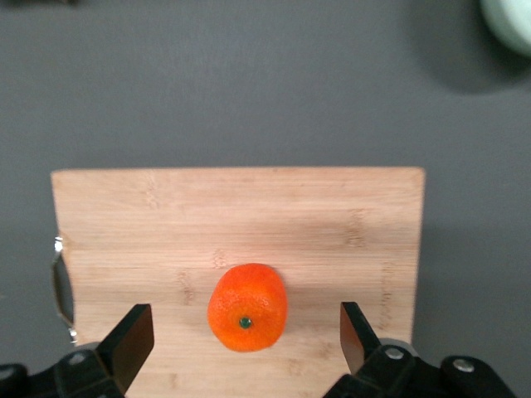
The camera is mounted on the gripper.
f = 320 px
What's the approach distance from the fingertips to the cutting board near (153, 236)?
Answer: About 13.4cm along the axis.
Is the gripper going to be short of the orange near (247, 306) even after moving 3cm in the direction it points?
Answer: Yep
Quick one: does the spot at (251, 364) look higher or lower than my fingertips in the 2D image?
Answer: In the 2D image, the spot at (251, 364) appears lower than the fingertips.
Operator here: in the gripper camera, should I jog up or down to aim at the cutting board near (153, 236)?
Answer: Nudge it up.
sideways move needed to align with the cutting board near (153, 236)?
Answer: My estimate is 9.5cm to the left.
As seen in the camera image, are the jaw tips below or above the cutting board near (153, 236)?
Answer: The jaw tips appear below the cutting board near (153, 236) in the camera image.
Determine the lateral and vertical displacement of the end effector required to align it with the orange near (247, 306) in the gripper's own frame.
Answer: Go 0.5cm to the left and 2.5cm down.
